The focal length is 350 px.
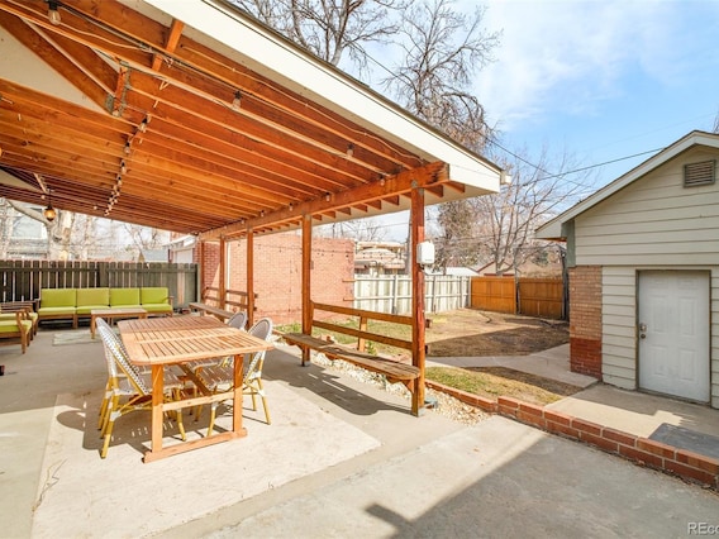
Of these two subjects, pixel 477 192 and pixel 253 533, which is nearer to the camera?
pixel 253 533

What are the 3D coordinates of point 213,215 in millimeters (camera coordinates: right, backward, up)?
(-3532, -8445, 1304)

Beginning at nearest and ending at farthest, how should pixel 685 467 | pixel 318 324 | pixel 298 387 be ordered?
pixel 685 467, pixel 298 387, pixel 318 324

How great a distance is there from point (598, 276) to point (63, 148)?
8386 millimetres

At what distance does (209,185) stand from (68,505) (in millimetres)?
4750

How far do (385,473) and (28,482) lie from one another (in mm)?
2626

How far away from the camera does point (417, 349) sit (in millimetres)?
4053

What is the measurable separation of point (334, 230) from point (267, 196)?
77.7 ft

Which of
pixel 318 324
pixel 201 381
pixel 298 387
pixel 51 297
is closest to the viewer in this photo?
pixel 201 381

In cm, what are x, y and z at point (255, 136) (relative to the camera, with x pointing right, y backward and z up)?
(-109, -365, 140)

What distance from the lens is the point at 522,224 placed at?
64.0 ft

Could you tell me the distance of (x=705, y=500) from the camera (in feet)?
8.09

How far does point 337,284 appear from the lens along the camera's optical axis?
1217 centimetres

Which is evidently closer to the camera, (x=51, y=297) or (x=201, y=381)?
(x=201, y=381)

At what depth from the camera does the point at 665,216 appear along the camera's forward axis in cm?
511

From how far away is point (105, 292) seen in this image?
32.1ft

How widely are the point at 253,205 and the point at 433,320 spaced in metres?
8.16

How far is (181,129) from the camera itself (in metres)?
4.00

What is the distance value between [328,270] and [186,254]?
21.5 feet

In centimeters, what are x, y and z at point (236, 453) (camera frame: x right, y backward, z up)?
(-107, -302, -160)

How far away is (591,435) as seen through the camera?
3.28 metres

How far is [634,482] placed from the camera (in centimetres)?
269
